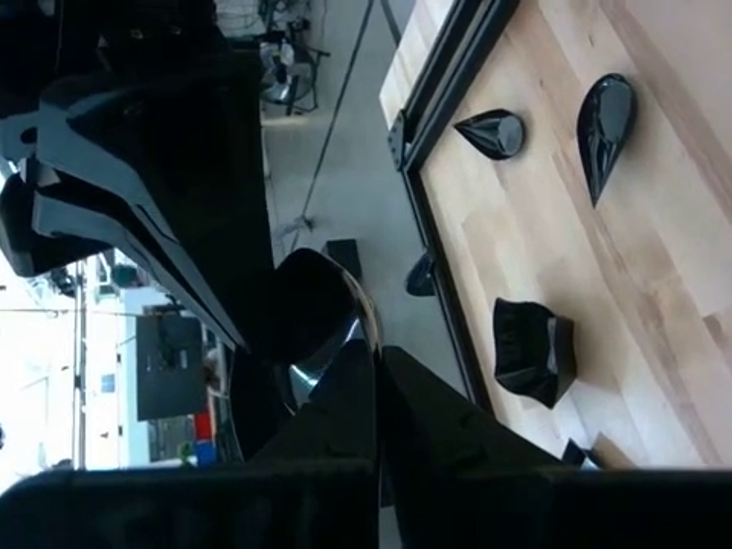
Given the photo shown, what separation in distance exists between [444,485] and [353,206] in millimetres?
3463

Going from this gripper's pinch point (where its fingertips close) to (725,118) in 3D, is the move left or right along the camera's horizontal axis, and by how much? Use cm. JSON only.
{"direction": "right", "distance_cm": 21.2}

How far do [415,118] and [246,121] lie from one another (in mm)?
560

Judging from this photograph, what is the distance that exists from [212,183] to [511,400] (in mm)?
466

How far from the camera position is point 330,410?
72mm

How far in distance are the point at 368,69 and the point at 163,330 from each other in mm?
2117

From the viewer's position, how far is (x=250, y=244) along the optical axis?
0.136 m

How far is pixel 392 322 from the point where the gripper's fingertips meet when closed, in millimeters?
2919

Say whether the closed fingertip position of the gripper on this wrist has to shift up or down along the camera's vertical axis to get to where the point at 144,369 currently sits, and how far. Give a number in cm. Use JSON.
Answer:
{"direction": "down", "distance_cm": 59.6}

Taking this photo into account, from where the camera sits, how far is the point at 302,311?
14.1 cm

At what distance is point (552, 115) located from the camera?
443 millimetres

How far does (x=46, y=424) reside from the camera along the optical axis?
3869mm

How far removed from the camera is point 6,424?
3667 mm

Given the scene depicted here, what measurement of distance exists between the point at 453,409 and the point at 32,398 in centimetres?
479.4

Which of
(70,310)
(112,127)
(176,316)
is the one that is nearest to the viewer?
(112,127)

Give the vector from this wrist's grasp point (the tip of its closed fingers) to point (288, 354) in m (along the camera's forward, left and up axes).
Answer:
(0.028, 0.025, -0.002)

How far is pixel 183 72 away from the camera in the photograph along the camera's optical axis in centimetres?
11.8

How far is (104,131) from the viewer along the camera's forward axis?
0.374ft

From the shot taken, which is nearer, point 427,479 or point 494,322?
point 427,479

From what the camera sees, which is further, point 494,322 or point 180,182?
point 494,322

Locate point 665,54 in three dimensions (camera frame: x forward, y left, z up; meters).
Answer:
(0.341, -0.200, 0.147)

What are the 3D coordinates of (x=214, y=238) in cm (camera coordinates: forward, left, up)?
(13.0, 4.1, 1.0)

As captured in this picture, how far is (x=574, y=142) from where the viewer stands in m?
0.423

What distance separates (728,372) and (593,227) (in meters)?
0.141

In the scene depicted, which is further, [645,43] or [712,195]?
[645,43]

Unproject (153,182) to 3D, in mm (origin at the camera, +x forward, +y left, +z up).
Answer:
(120, 53, 23)

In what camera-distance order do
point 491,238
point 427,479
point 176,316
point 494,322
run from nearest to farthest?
point 427,479 < point 494,322 < point 491,238 < point 176,316
